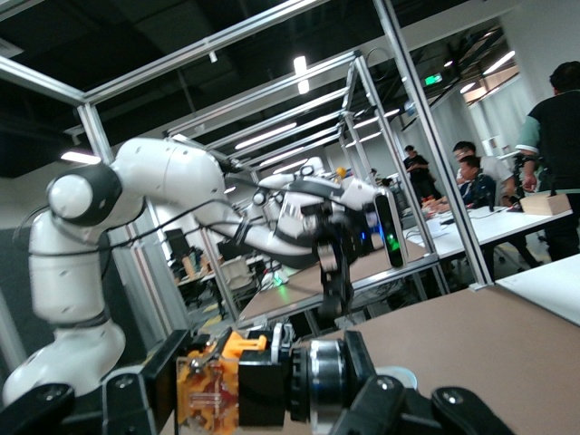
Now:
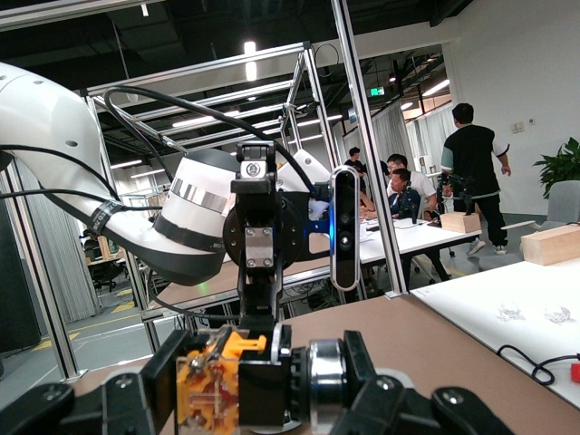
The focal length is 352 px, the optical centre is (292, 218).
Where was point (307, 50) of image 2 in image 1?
[358, 57]
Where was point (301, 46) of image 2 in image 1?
[351, 56]
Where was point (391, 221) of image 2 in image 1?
[465, 212]
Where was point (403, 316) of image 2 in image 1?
[491, 307]
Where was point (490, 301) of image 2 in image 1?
out of view
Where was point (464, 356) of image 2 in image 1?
[564, 343]
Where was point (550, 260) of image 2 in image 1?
out of view
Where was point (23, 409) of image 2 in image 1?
on the gripper
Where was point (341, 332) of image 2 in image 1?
[428, 327]
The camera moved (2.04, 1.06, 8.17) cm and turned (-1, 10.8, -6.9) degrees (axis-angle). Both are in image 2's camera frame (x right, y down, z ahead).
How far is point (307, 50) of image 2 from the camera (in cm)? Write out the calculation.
Match in image 1: (358, 57)
Lens distortion: small
With the camera's turn undone = (358, 57) rotated by (1, -10.8, 6.9) degrees = (310, 58)
Shift in y = 58 − 50 = 8 px, too small to triangulate
Depth ≈ 189.0 cm
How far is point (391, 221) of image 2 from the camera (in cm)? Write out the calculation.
Match in image 1: (465, 212)
Lens distortion: small
With the camera's turn undone = (465, 212) rotated by (1, -10.8, 6.9) degrees = (389, 222)
Shift in x = 389 − 391 = -2 px, too small to triangulate
Depth ≈ 127.0 cm
